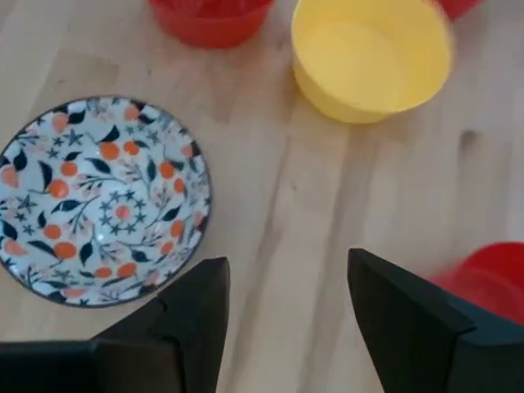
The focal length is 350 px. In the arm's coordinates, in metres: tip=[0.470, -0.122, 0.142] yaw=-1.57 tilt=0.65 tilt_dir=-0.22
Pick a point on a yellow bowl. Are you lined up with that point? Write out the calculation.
Yellow bowl: at (372, 44)
Where the gripper would land if it went straight down: (234, 284)
Gap right in the image ~ 0.111 m
Gap up in the image ~ 0.195 m
Image right, in the arm's axes = (cos(yaw), sin(yaw)) = (cos(-1.57), sin(-1.57)) = (0.001, -1.000)
Image up, in the arm's axes = (-sin(yaw), cos(yaw)) = (1.000, 0.001)
Move = gap right * image right + gap up * image up = 0.111 * (0.001, -1.000) + 0.195 * (1.000, 0.001) = (0.195, -0.111) m
Target = tip + move = (0.470, -0.122) + (0.195, -0.111) = (0.665, -0.233) m
Distance to move = sqrt(0.195**2 + (-0.111)**2) = 0.224 m
Lined up (within 0.02 m)? 0.224 >= 0.02, so no
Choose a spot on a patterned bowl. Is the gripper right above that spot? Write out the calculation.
Patterned bowl: at (98, 192)
Where the gripper would land if it went straight down: (234, 284)
Gap right in the image ~ -0.093 m
Gap up in the image ~ 0.058 m
Image right, in the arm's axes = (cos(yaw), sin(yaw)) = (cos(-1.57), sin(-1.57)) = (0.001, -1.000)
Image up, in the arm's axes = (-sin(yaw), cos(yaw)) = (1.000, 0.001)
Move = gap right * image right + gap up * image up = -0.093 * (0.001, -1.000) + 0.058 * (1.000, 0.001) = (0.058, 0.093) m
Target = tip + move = (0.470, -0.122) + (0.058, 0.093) = (0.528, -0.029) m
Distance to move = sqrt(0.058**2 + 0.093**2) = 0.110 m
Lined up (within 0.02 m)? 0.110 >= 0.02, so no
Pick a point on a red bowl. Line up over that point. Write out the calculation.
Red bowl: at (212, 23)
Where the gripper would land if it went straight down: (234, 284)
Gap right in the image ~ -0.023 m
Gap up in the image ~ 0.177 m
Image right, in the arm's axes = (cos(yaw), sin(yaw)) = (cos(-1.57), sin(-1.57)) = (0.001, -1.000)
Image up, in the arm's axes = (-sin(yaw), cos(yaw)) = (1.000, 0.001)
Move = gap right * image right + gap up * image up = -0.023 * (0.001, -1.000) + 0.177 * (1.000, 0.001) = (0.177, 0.023) m
Target = tip + move = (0.470, -0.122) + (0.177, 0.023) = (0.647, -0.099) m
Distance to move = sqrt(0.177**2 + 0.023**2) = 0.178 m
Lined up to begin with (within 0.02 m)? 0.178 >= 0.02, so no
